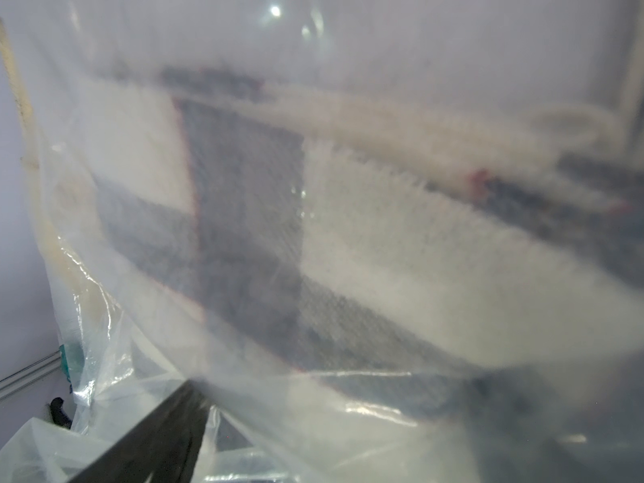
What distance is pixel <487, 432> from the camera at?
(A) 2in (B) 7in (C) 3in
(C) 3in

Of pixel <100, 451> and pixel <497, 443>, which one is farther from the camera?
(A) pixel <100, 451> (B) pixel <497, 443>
(A) pixel <100, 451>

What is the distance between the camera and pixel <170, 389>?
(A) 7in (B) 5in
(A) 7in

